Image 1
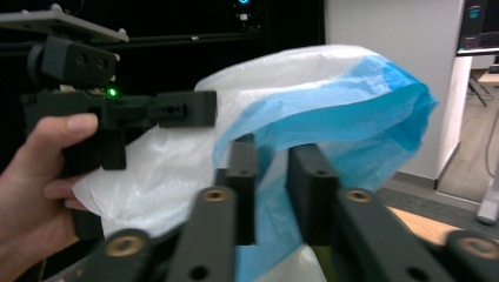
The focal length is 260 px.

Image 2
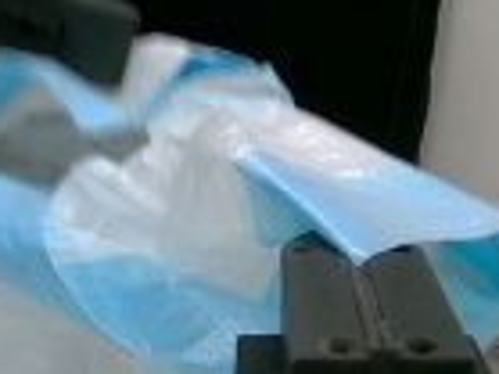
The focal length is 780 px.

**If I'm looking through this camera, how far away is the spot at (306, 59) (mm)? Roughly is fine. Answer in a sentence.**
The distance between the lens and the spot at (306, 59) is 1682 millimeters.

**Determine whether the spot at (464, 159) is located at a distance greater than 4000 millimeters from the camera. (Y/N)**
N.

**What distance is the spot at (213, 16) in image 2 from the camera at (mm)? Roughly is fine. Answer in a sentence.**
Measured from the camera, the spot at (213, 16) in image 2 is 1630 millimeters away.

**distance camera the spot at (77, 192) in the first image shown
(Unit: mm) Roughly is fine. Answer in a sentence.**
The camera depth at the spot at (77, 192) in the first image shown is 172 millimeters.

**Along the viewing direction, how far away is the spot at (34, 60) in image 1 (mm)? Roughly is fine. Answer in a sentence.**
The distance from the camera to the spot at (34, 60) in image 1 is 179 millimeters.

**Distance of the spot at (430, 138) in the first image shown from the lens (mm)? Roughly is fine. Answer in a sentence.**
In camera coordinates, the spot at (430, 138) in the first image shown has a depth of 1572 millimeters.

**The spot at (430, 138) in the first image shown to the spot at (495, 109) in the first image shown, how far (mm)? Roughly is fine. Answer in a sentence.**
The actual distance between the spot at (430, 138) in the first image shown and the spot at (495, 109) in the first image shown is close to 2222 millimeters.

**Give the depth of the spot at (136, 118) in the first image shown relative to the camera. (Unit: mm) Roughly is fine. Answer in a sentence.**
The estimated depth of the spot at (136, 118) in the first image shown from the camera is 166 millimeters.

